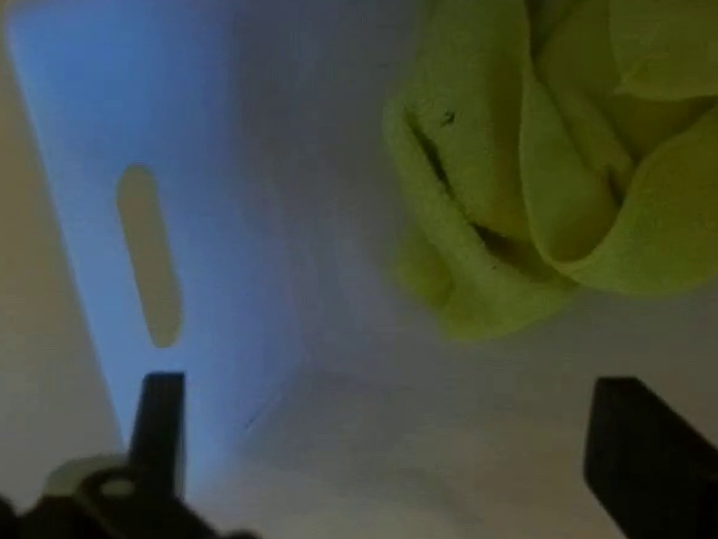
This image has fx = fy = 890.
The range from the camera to the spot at column 291, row 393 is 551 millimetres.
Measured from the camera, the spot at column 441, row 126 is 426 millimetres away.
The distance from the spot at column 441, row 126 to the spot at column 493, row 517 is 216 millimetres.
Going straight from the spot at column 472, row 332 to the spot at column 534, row 194 covers 96 millimetres.
